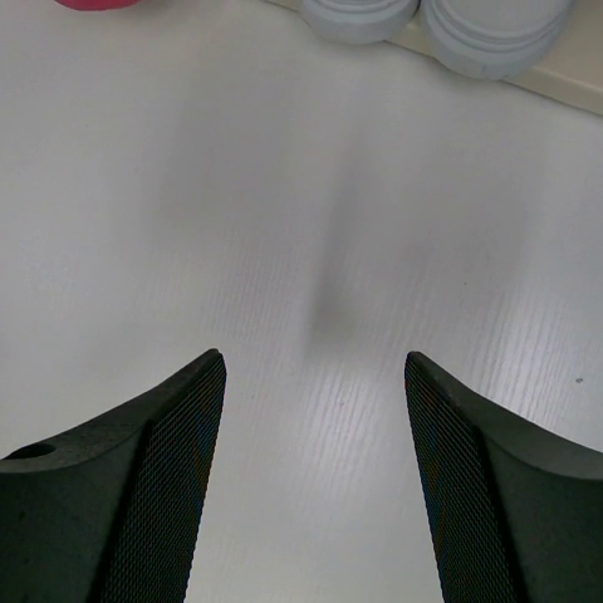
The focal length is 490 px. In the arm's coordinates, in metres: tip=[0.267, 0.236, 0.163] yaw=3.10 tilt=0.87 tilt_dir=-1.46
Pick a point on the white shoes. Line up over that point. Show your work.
White shoes: at (489, 25)
Going straight down, the gripper lands at: (358, 327)
Gap right in the image ≈ 0.063 m
Gap up in the image ≈ 0.140 m
Image right, in the arm's axes = (cos(yaw), sin(yaw)) = (cos(3.10), sin(3.10)) = (-0.999, 0.042)
Image up, in the arm's axes = (-sin(yaw), cos(yaw)) = (-0.042, -0.999)
Move = gap right · image right + gap up · image up = 0.063 · (-0.999, 0.042) + 0.140 · (-0.042, -0.999) = (-0.069, -0.137) m
Target = tip + move = (0.267, 0.236) + (-0.069, -0.137) = (0.198, 0.099) m
Distance to move = √((-0.069)² + (-0.137)²) = 0.153 m
Lined up before moving (within 0.02 m)? 0.153 ≥ 0.02, so no
